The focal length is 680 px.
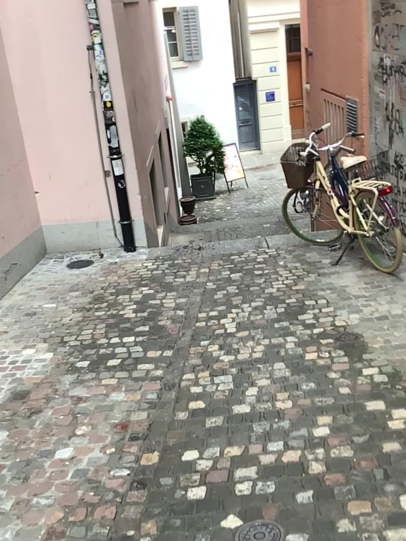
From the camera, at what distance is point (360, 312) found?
183 inches

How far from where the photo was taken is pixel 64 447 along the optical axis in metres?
3.37

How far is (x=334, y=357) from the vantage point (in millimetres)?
4018

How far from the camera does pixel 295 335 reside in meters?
4.45

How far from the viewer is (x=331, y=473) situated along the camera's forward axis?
9.31 feet

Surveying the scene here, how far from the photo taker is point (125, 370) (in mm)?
4203

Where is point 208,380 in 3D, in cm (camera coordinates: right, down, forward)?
(3, 64, 395)

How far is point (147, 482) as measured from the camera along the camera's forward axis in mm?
2973

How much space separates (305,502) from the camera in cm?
267

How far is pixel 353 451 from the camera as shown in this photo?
299 cm
